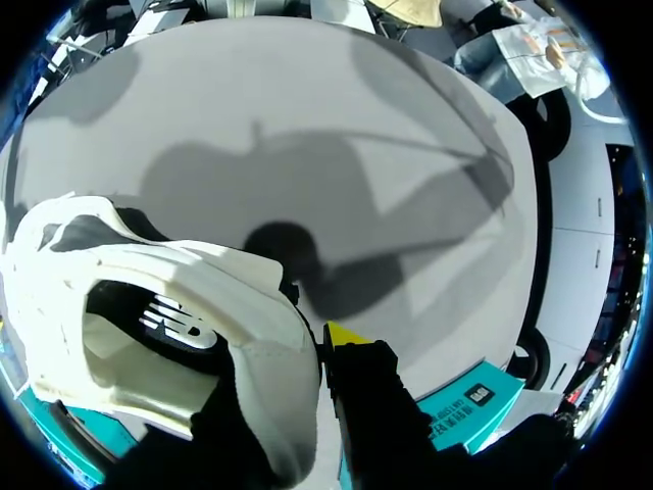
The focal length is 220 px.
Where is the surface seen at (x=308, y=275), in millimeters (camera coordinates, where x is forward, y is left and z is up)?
(211, 11, -30)

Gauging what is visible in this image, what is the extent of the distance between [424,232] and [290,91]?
8.92 inches

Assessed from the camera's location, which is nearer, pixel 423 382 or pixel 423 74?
pixel 423 74

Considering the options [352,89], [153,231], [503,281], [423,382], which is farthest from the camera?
[503,281]

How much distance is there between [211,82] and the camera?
6.36 inches

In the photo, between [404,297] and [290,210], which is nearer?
[290,210]

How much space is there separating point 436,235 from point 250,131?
0.249 metres

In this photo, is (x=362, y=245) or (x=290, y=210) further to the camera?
(x=362, y=245)

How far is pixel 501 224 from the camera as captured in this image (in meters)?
0.304

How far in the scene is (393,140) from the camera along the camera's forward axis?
0.223 m

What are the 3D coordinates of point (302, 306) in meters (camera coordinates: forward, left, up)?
(0.213, 0.018, -0.063)

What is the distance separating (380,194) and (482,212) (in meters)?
0.210

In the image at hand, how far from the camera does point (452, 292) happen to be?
0.897 ft

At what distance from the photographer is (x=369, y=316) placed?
236 mm

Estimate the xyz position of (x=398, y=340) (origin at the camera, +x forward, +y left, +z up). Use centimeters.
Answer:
(25.3, -10.4, -12.7)

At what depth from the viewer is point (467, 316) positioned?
295mm

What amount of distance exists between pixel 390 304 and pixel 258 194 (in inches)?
7.50

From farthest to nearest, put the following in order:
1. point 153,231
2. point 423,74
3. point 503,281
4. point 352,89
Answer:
point 503,281, point 423,74, point 352,89, point 153,231

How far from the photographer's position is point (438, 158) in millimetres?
244

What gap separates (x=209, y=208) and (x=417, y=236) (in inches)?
9.07

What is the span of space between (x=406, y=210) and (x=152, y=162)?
0.927 feet

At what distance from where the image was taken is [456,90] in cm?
25.0

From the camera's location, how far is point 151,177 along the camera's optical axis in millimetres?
158
